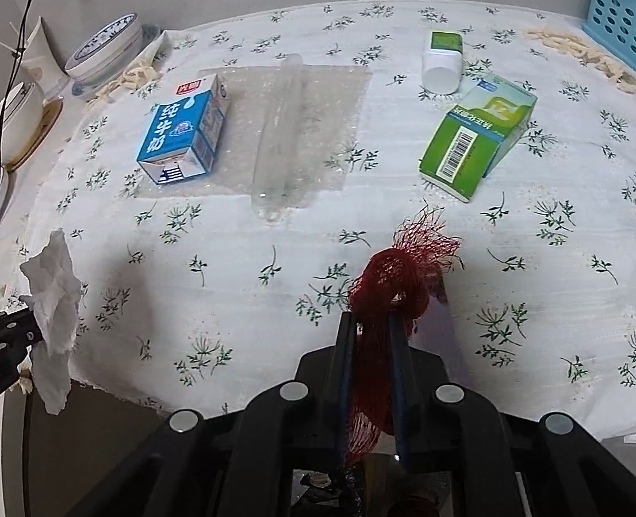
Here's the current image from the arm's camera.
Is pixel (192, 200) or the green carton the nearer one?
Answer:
the green carton
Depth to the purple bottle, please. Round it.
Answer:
not in this picture
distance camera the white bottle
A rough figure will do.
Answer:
281 millimeters
